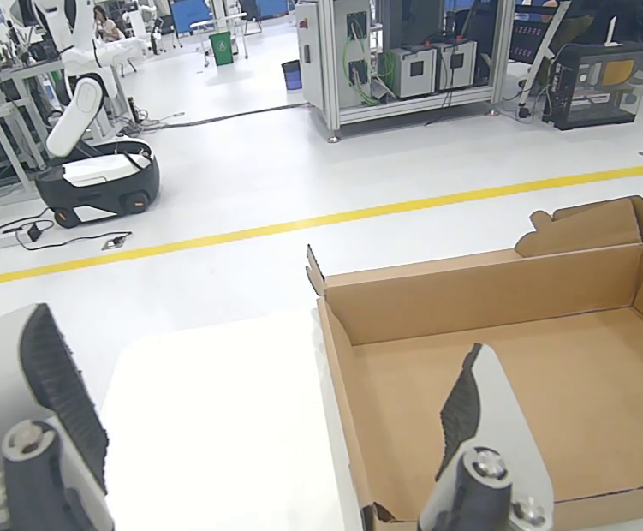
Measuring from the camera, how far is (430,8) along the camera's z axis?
3271 millimetres

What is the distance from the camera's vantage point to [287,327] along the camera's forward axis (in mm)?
468

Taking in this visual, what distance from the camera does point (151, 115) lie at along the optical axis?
436.3 centimetres

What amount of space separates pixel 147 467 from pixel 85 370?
50.32 inches

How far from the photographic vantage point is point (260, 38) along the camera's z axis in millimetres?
6517

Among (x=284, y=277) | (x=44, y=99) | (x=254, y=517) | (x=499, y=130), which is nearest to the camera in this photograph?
(x=254, y=517)

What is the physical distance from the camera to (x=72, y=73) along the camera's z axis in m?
2.095

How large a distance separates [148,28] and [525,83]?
5.865m

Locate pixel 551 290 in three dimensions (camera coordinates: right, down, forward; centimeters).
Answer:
(22.4, 2.6, 43.2)

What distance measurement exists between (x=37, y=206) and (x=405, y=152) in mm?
2516

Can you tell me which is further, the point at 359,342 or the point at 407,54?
the point at 407,54

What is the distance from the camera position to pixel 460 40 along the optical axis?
309.5 centimetres

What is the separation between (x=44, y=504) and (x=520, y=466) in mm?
92

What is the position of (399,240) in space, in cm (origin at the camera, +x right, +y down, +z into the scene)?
(34.0, -10.6, 192.2)

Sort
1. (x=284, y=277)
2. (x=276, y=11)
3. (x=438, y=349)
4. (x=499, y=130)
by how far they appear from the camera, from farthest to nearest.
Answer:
(x=276, y=11)
(x=499, y=130)
(x=284, y=277)
(x=438, y=349)

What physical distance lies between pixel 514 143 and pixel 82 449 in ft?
9.670

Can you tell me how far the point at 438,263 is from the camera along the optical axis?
1.460 ft

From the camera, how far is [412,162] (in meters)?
2.591

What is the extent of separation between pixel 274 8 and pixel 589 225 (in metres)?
7.133

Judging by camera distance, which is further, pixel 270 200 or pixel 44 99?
pixel 44 99

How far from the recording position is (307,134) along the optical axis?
3.230m

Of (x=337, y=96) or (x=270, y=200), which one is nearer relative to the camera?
(x=270, y=200)

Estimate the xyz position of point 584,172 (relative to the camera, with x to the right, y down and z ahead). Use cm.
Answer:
(132.0, -46.1, 231.1)
